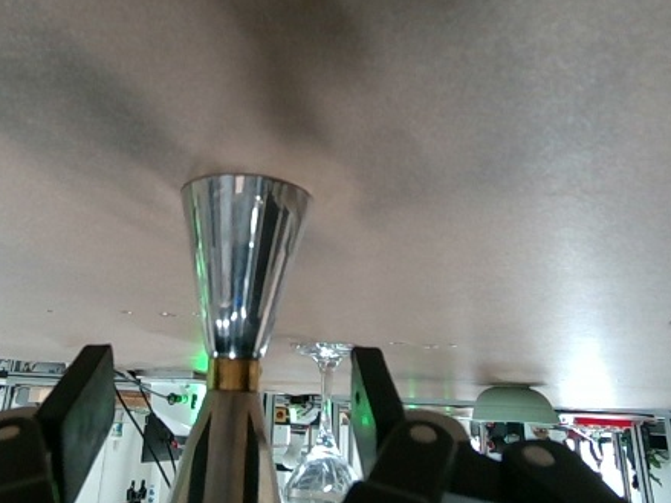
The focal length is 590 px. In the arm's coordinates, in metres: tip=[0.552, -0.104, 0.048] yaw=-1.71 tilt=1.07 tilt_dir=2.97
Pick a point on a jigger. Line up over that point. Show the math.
Jigger: at (242, 256)
Where the gripper would land: (241, 204)
Gap right in the image ≈ 0.002 m
Gap up in the image ≈ 0.013 m (as if seen from straight overhead; perspective puts the point's pixel below the landing spot)
Image right, in the arm's axes = (cos(yaw), sin(yaw)) = (cos(-1.71), sin(-1.71)) = (-0.139, -0.990)
Image up, in the arm's axes = (-sin(yaw), cos(yaw)) = (0.990, -0.139)
Move = gap right × image right + gap up × image up = 0.002 × (-0.139, -0.990) + 0.013 × (0.990, -0.139) = (0.013, -0.004) m
Goal = tip + move = (0.552, -0.104) + (0.013, -0.004) = (0.565, -0.108) m
Distance to move = √(0.013² + (-0.004)²) = 0.014 m
Already lined up (within 0.02 m)? 0.014 < 0.02, so yes
